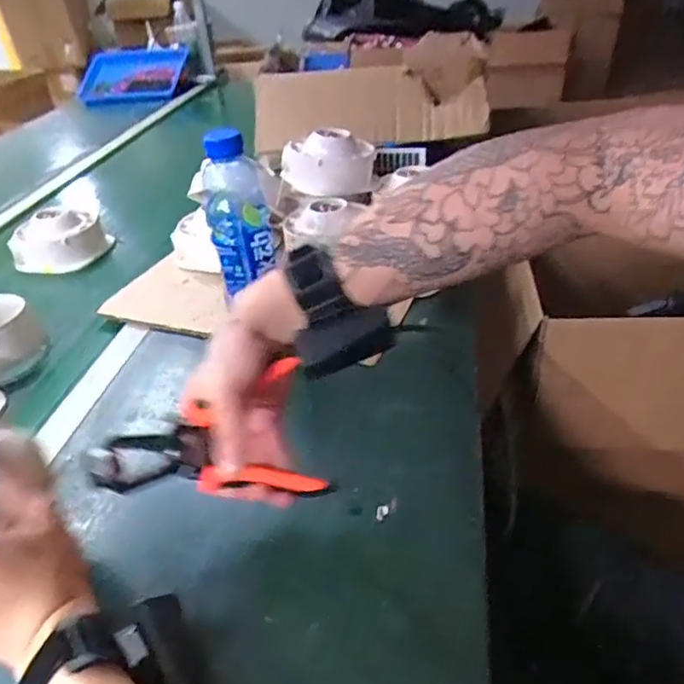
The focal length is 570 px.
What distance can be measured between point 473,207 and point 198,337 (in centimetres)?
41.5

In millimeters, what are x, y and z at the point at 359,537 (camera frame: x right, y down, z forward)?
(13, 154, 432)

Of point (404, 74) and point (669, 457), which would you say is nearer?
point (669, 457)

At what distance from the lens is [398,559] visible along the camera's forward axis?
0.418 metres

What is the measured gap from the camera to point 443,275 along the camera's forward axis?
40.2 centimetres

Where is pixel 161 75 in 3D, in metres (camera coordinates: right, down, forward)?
(-0.578, -0.842, 1.879)

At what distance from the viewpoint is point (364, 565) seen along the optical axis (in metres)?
0.416

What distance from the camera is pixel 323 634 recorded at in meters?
0.373

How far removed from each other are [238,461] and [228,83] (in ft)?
6.539

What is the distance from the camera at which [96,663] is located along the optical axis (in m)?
0.292

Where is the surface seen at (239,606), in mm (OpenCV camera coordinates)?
(-73, 188, 383)

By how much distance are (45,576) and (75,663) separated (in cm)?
5.7

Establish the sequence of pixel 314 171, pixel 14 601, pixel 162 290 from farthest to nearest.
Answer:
pixel 314 171 → pixel 162 290 → pixel 14 601

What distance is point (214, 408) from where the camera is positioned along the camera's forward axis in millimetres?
383

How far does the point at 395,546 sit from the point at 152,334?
0.425 metres

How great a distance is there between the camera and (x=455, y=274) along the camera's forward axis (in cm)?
40.4

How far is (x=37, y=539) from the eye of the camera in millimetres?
329

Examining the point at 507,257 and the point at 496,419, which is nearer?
the point at 507,257

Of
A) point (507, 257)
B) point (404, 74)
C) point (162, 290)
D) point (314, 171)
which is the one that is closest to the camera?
point (507, 257)

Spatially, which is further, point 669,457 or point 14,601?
point 669,457

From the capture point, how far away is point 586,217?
0.371m

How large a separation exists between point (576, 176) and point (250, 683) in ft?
1.231

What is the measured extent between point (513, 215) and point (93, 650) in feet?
1.185
